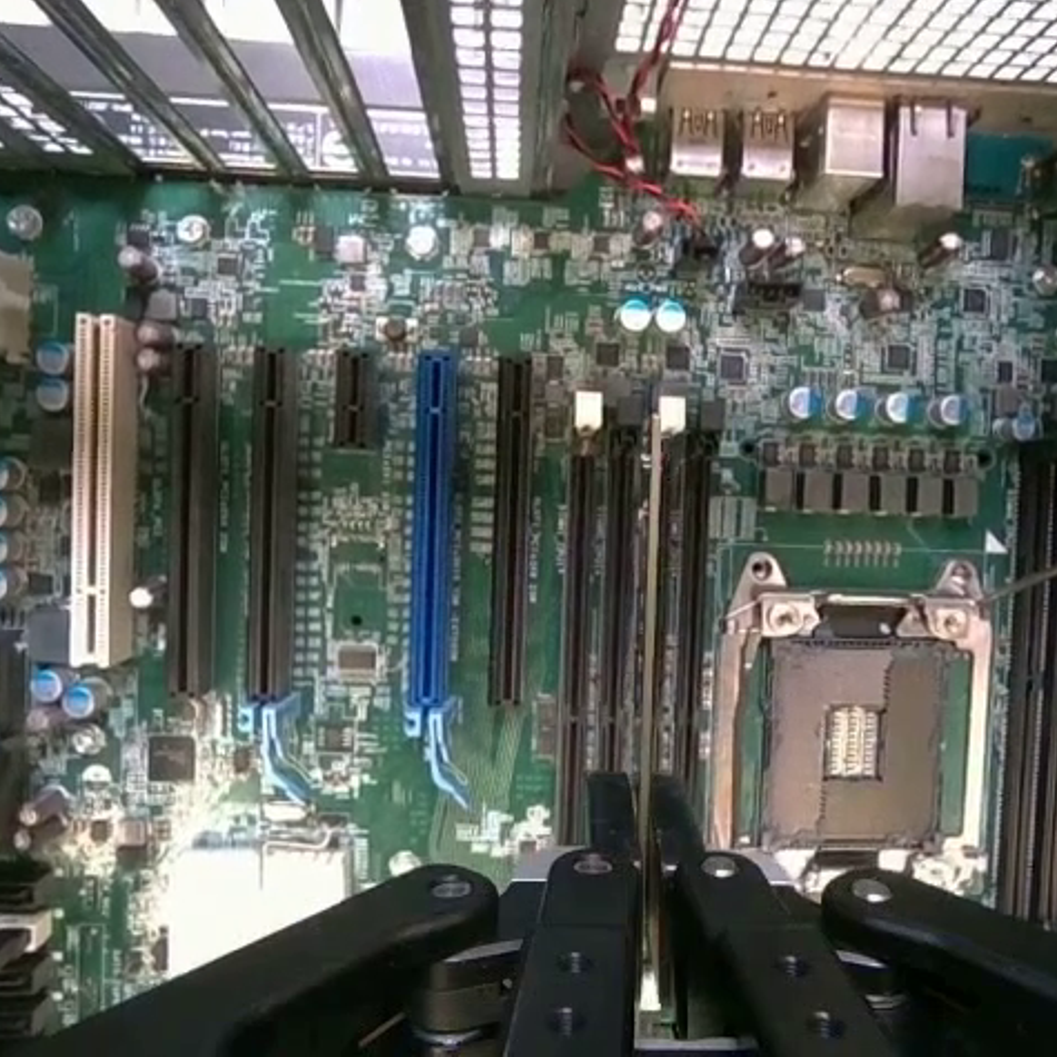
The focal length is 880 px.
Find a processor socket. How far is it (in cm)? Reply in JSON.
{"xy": [855, 710], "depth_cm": 24.0}
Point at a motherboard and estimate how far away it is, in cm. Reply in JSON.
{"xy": [352, 659], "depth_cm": 23.1}
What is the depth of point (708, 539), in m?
0.24
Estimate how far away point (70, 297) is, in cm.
22.2
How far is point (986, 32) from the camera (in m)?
0.18
